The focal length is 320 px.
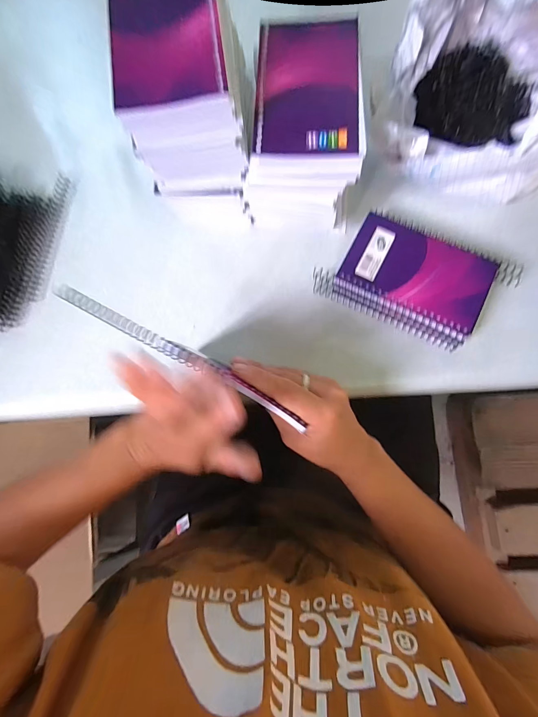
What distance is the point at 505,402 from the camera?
2.925 feet

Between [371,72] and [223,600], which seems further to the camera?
[371,72]

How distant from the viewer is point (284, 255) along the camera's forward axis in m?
0.340

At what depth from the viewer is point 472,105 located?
0.314 metres

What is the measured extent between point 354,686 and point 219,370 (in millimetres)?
208

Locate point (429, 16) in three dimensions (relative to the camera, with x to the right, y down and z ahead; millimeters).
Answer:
(144, -307, 289)

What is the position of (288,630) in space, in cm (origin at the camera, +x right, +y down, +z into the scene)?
(1.3, 18.0, 21.3)

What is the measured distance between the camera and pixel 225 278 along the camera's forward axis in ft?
1.141

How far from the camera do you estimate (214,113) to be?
8.92 inches

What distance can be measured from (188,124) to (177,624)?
0.340 metres

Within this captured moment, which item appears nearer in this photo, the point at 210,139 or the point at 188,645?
the point at 188,645

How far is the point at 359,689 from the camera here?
7.20 inches

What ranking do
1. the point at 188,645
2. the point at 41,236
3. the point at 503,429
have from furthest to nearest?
the point at 503,429 > the point at 41,236 > the point at 188,645

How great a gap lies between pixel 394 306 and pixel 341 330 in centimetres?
5.4

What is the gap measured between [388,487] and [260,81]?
0.350m

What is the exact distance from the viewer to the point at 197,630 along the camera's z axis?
20.5 cm

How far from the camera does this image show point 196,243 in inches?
14.19

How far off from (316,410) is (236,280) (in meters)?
0.177

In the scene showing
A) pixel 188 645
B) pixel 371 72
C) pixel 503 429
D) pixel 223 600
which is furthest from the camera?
pixel 503 429

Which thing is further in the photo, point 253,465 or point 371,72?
point 371,72

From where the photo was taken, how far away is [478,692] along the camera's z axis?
0.185m

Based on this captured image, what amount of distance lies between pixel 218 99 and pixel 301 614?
1.182 ft

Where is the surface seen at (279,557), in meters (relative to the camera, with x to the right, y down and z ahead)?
(0.009, 0.172, 0.278)
